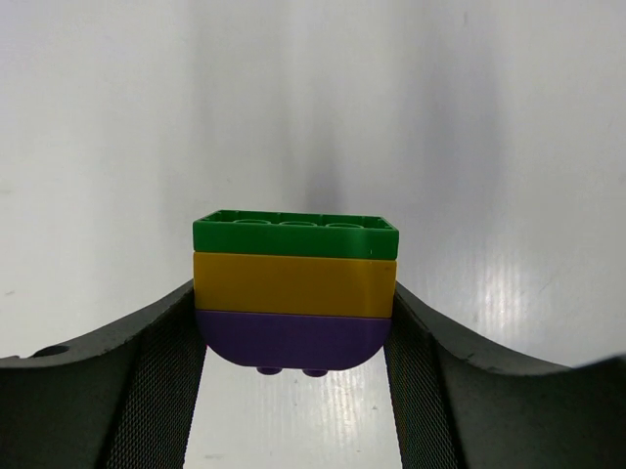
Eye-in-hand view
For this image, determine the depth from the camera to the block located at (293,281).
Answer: The block located at (293,281) has a depth from the camera of 4.7 inches.
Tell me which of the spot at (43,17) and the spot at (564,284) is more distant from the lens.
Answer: Depth comparison of the spot at (43,17) and the spot at (564,284): the farther is the spot at (43,17).
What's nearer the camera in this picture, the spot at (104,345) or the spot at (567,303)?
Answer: Of the spot at (567,303) and the spot at (104,345), the one nearer the lens is the spot at (104,345).
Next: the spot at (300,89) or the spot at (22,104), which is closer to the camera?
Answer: Between the spot at (300,89) and the spot at (22,104), the one that comes first in depth is the spot at (300,89).
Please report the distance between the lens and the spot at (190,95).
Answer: The scene depth at the spot at (190,95) is 10.8 inches.
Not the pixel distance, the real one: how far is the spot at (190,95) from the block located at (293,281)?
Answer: A string stretched from the spot at (190,95) to the block located at (293,281) would measure 8.3 inches.
